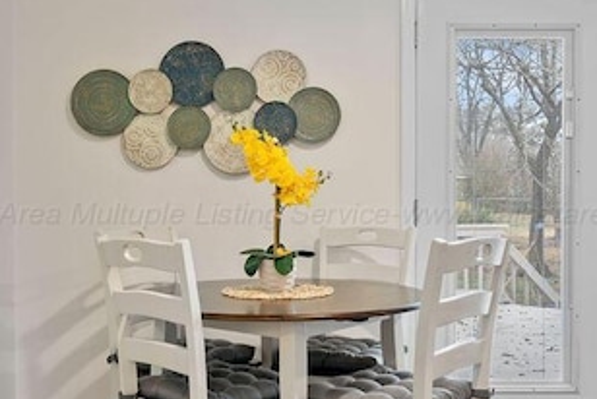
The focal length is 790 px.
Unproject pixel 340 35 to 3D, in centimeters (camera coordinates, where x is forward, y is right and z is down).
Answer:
(352, 18, -73)

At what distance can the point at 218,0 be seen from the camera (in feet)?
11.5

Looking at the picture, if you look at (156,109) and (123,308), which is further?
(156,109)

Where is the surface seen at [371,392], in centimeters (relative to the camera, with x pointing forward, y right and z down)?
(222, 20, 54)

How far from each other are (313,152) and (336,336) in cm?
82

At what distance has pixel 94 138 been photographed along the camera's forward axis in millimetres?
3491

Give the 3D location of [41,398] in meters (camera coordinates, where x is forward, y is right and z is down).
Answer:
(3.47, -1.14, 0.88)

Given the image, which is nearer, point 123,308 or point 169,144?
point 123,308

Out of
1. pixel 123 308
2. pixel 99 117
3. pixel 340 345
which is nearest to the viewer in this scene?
pixel 123 308

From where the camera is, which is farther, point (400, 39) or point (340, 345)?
point (400, 39)

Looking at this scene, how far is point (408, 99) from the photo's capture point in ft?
11.5

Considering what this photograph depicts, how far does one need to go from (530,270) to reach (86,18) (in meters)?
2.27

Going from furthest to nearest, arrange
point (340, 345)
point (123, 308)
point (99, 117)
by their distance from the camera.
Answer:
1. point (99, 117)
2. point (340, 345)
3. point (123, 308)

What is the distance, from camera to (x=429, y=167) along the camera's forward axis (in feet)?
11.6

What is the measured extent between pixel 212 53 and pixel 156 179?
2.00 ft

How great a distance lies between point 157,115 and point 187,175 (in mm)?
294

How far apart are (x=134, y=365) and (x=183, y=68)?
1.56 m

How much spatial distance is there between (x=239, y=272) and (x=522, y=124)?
142cm

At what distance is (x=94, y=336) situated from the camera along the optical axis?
3494 mm

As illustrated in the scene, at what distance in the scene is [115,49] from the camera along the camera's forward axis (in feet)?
11.5

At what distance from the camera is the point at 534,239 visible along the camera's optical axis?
3539mm

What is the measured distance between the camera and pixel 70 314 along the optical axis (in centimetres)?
349

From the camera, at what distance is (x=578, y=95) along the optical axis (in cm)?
351
